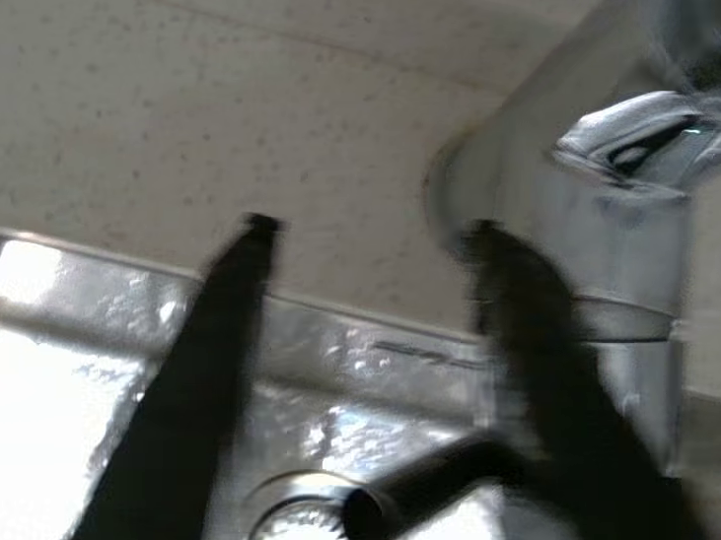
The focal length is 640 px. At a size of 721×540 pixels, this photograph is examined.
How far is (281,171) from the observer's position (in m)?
0.20

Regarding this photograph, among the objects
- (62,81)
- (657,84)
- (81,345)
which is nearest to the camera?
(657,84)

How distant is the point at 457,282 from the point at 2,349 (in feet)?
0.93

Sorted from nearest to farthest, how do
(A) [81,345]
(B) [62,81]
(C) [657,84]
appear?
1. (C) [657,84]
2. (B) [62,81]
3. (A) [81,345]

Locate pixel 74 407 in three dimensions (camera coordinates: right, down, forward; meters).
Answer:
(-0.167, 0.080, 0.361)

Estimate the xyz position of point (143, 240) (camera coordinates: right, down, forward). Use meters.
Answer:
(-0.066, -0.009, 0.193)

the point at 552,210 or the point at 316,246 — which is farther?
the point at 316,246

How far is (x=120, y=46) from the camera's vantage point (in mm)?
199

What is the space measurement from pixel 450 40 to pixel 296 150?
6.1cm

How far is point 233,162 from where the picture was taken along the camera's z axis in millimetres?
200

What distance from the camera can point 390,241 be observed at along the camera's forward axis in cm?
20.6

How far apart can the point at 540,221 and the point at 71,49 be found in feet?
0.48

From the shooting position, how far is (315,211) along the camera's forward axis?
0.665ft

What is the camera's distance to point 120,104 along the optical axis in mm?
196

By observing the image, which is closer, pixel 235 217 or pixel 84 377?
pixel 235 217

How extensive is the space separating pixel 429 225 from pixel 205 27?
0.10m

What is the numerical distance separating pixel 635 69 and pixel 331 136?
0.10 meters

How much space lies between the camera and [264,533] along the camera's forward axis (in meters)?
0.38

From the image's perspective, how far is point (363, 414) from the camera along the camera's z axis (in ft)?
1.24

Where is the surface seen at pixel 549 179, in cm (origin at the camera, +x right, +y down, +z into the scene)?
(4.5, -2.1, 16.1)

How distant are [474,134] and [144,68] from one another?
0.342 feet

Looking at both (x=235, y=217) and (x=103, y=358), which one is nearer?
(x=235, y=217)

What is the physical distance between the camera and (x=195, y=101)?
201mm
